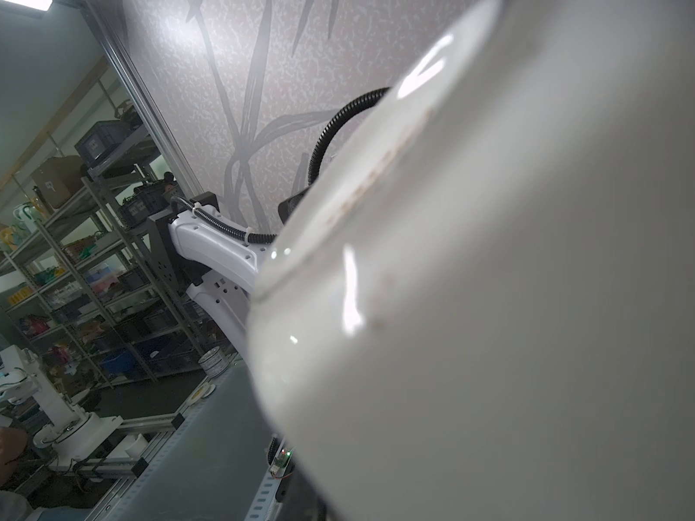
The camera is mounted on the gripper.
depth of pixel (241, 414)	69 centimeters
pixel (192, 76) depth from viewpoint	65 centimeters
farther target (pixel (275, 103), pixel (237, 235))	Pixel (275, 103)
